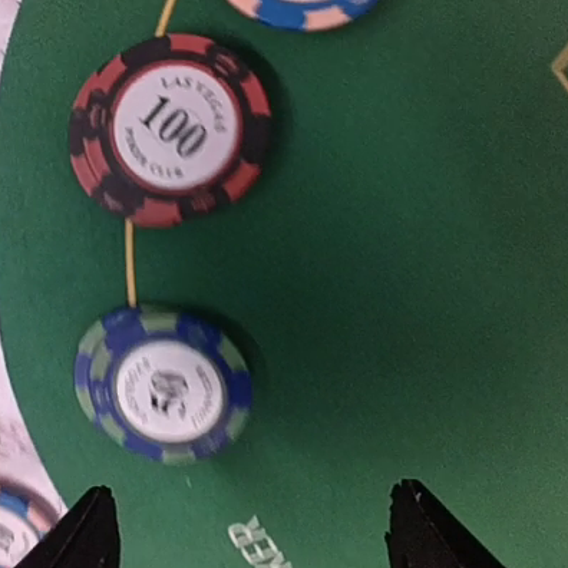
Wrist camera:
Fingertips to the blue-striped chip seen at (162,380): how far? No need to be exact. Roughly 4 centimetres.
